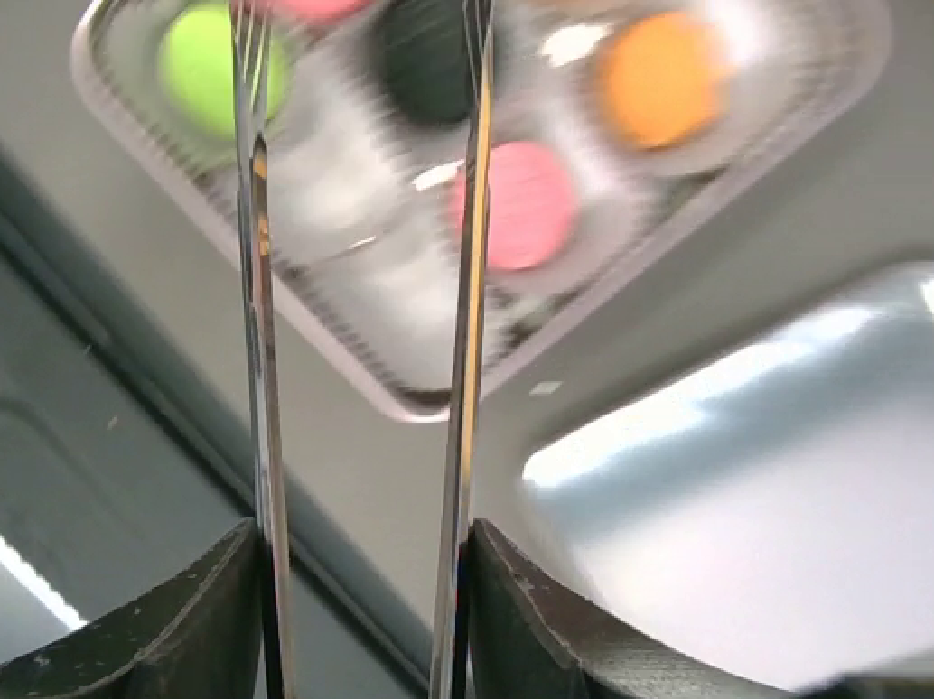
If grasping right here misses the green cookie seen at (196, 69), was the gripper too far to the right or left in the camera view? Right
Using top-left origin pixel coordinates, which of the pink cookie seen at (533, 194) or the green cookie seen at (196, 69) has the minimum vertical coordinate? The green cookie
With zero at the image's left edge, would a horizontal ruler reading at the green cookie seen at (196, 69) exceed one at the orange cookie seen at (662, 69)? No
If the items were numbered upward starting from the bottom of the picture, which of the green cookie seen at (196, 69) or the pink cookie seen at (533, 194) gets the larger number? The green cookie
